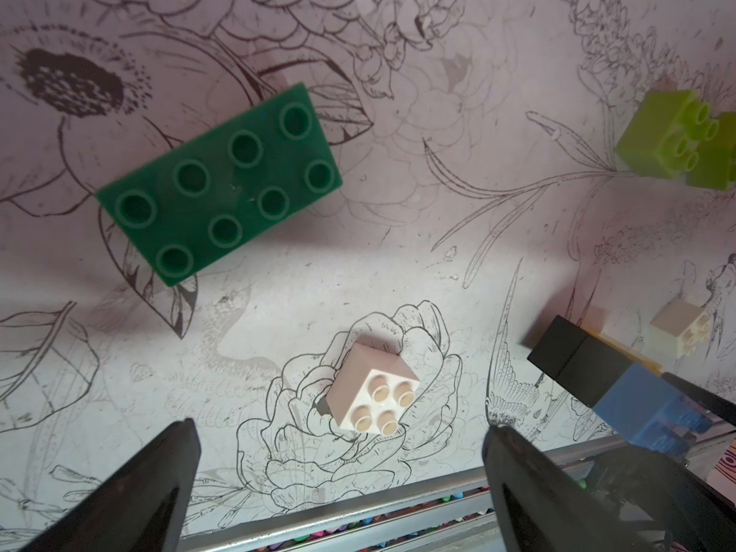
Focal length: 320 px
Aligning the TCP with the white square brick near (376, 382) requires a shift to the right.
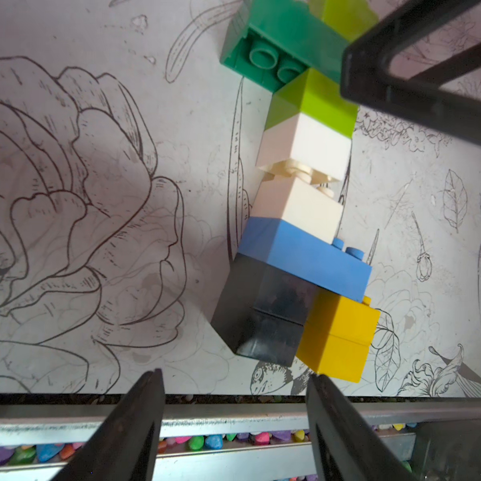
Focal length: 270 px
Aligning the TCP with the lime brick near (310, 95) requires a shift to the right.
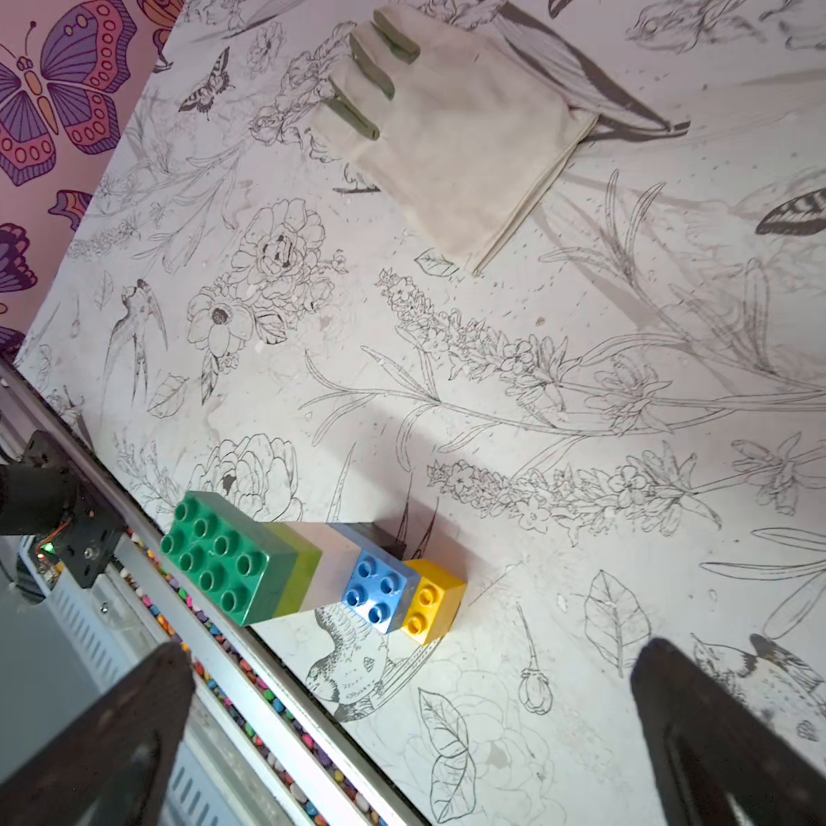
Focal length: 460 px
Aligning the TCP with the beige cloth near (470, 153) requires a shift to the right.
